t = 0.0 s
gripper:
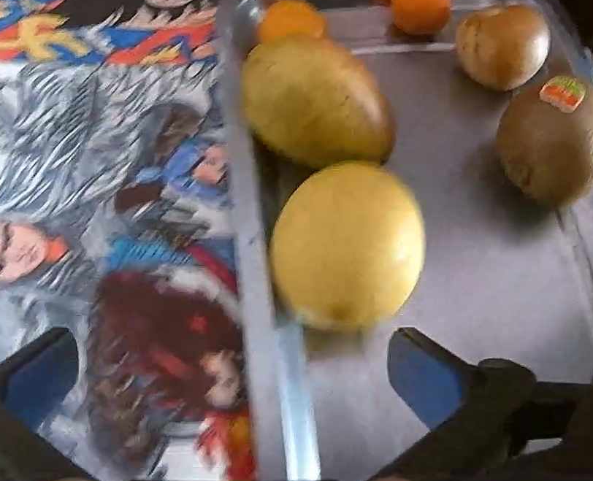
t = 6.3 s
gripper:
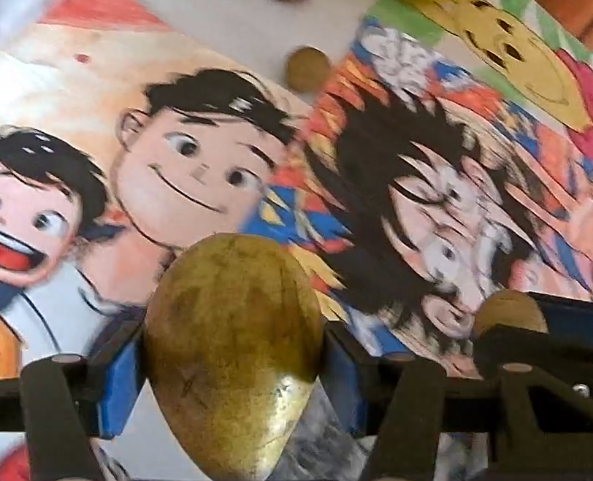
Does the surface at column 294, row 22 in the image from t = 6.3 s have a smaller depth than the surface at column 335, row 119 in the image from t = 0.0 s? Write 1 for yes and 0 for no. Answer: 0
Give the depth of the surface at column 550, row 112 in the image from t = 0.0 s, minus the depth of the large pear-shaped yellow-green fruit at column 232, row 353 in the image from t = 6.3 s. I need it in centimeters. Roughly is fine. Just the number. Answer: 8
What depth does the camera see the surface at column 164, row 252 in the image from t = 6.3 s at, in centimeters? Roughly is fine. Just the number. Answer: 22
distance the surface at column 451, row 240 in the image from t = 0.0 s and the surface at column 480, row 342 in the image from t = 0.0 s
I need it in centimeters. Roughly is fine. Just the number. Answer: 5
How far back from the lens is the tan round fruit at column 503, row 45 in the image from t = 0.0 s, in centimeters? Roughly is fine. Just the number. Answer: 24
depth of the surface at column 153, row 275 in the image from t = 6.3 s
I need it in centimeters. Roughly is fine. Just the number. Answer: 22
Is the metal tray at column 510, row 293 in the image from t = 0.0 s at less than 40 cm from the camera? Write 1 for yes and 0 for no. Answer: 1
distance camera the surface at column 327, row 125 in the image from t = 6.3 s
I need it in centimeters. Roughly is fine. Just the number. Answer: 30
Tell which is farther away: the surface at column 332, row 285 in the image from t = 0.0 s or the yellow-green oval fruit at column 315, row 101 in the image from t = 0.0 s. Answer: yellow-green oval fruit at column 315, row 101 in the image from t = 0.0 s
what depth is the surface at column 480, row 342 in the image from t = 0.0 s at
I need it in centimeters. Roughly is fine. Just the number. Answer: 21
